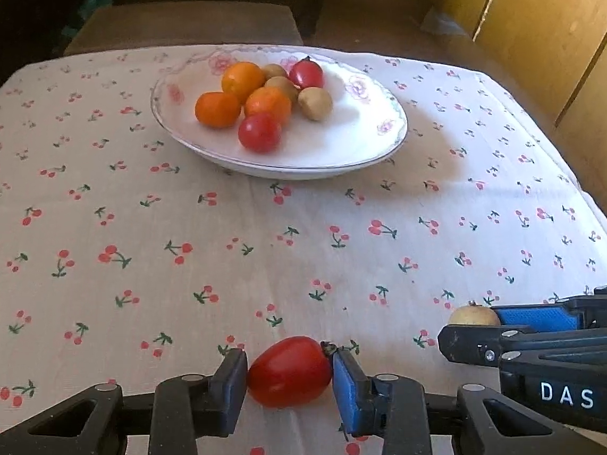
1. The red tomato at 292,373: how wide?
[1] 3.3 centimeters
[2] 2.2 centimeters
[1]
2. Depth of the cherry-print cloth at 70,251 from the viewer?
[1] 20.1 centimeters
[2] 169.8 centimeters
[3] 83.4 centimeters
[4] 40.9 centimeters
[1]
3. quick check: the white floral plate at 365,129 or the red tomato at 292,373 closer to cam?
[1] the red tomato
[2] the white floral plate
[1]
